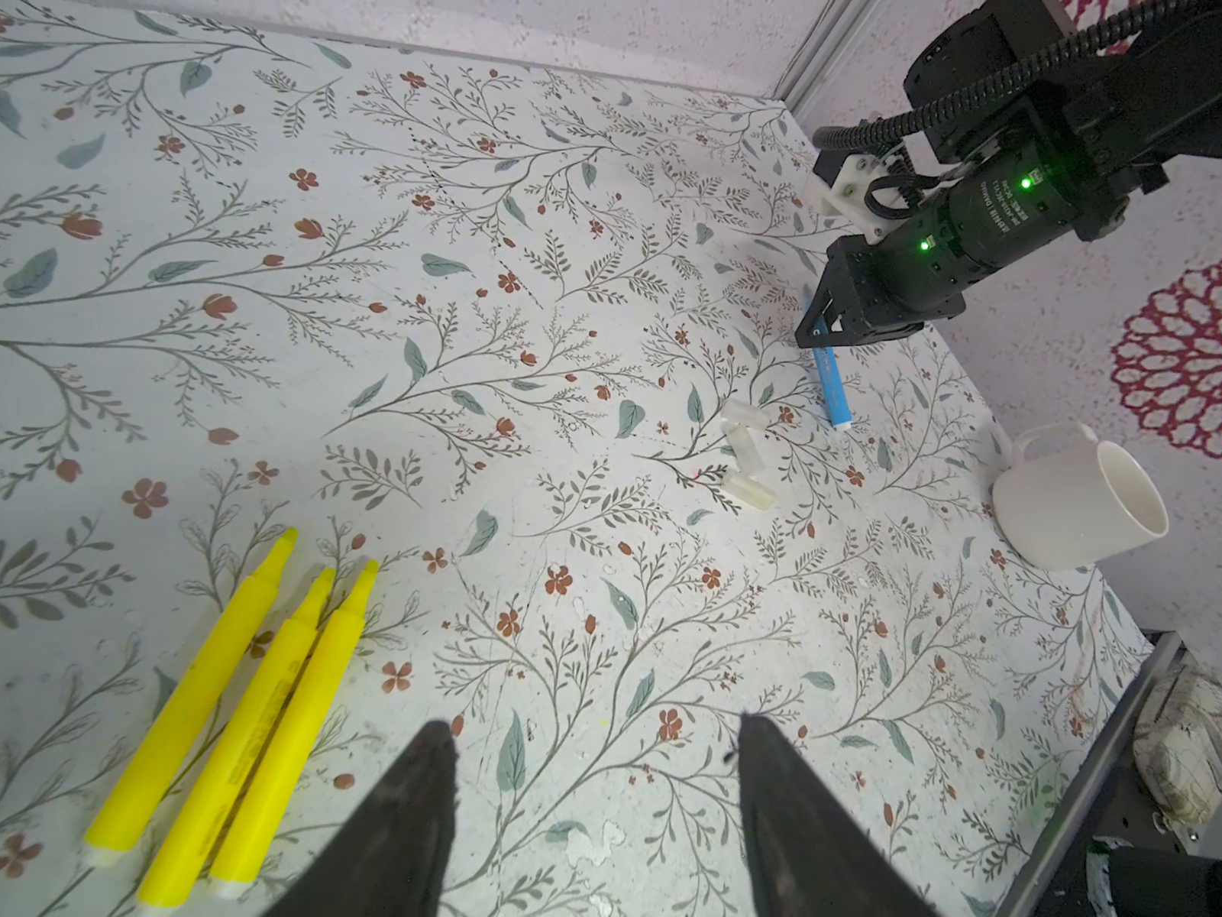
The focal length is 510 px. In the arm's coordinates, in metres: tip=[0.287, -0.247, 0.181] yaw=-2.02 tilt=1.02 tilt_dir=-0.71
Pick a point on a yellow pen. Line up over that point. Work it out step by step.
Yellow pen: pixel (119, 826)
Where the gripper would land: (466, 748)
Error right in the image: about -0.116 m
Error up in the image: about -0.022 m
Image right, in the arm's axes = (cos(yaw), sin(yaw)) = (cos(-2.02), sin(-2.02)) = (-0.434, -0.901)
Image up, in the arm's axes = (-sin(yaw), cos(yaw)) = (0.901, -0.434)
Move = error right * image right + error up * image up = -0.116 * (-0.434, -0.901) + (-0.022) * (0.901, -0.434) = (0.031, 0.114) m
Goal = tip + move = (0.287, -0.247) + (0.031, 0.114) = (0.318, -0.133) m
Distance to move = sqrt(0.031^2 + 0.114^2) = 0.118 m
Lined up before moving (within 0.02 m)? 0.118 >= 0.02, so no
